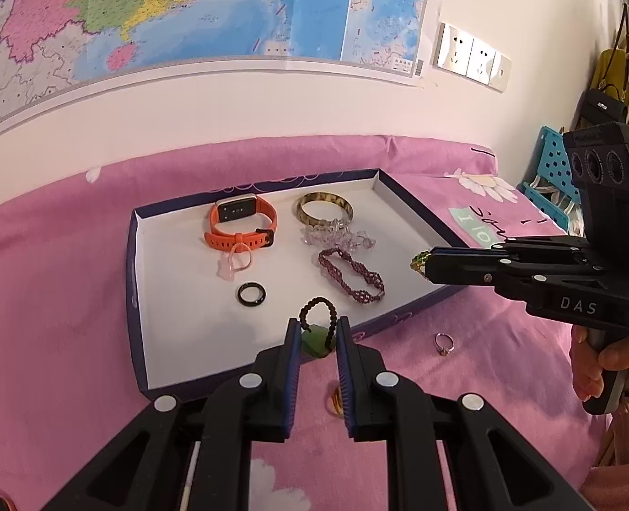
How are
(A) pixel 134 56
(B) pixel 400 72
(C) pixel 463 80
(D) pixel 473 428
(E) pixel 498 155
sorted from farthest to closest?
(E) pixel 498 155, (C) pixel 463 80, (B) pixel 400 72, (A) pixel 134 56, (D) pixel 473 428

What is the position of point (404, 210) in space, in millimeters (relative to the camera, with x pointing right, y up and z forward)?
(108, 54, 324)

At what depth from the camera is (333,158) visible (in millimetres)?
389

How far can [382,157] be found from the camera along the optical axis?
1.394 feet

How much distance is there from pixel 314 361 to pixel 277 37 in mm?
347

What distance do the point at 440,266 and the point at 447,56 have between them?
425 millimetres

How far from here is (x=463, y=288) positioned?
250 millimetres

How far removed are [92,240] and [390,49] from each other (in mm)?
464

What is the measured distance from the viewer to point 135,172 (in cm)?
28.1

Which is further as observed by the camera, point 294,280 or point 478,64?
point 478,64

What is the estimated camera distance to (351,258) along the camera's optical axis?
252 mm

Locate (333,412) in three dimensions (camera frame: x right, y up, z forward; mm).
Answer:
(12, -100, 159)

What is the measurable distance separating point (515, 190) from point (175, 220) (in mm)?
604

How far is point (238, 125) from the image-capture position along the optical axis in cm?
32.6

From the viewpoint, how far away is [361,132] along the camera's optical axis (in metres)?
0.409

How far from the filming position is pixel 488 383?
0.179 m

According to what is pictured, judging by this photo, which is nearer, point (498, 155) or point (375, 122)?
point (375, 122)

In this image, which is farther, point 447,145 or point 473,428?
point 447,145

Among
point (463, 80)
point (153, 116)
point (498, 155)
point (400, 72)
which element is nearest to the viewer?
point (153, 116)

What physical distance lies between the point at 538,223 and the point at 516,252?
36.1cm

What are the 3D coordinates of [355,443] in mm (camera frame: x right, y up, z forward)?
(25, -116, 145)

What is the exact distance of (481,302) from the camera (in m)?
0.243

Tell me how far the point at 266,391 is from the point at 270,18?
0.362m
